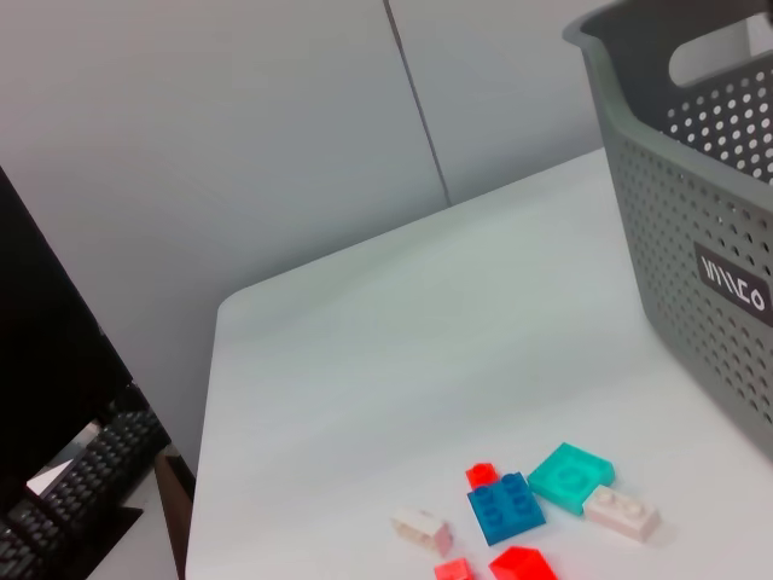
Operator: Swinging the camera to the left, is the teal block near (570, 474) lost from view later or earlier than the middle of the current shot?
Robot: earlier
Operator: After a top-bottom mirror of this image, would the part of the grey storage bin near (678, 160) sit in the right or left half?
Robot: right
